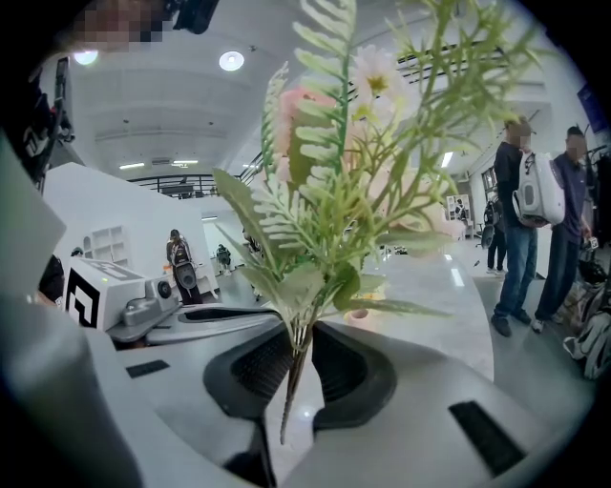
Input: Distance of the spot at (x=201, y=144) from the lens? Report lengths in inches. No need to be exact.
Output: Roughly 164in from the viewpoint.
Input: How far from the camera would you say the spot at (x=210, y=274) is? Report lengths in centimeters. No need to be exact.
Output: It's roughly 299cm from the lens.
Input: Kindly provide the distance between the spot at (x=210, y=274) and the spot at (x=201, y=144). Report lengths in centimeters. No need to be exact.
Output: Somewhere around 515cm.
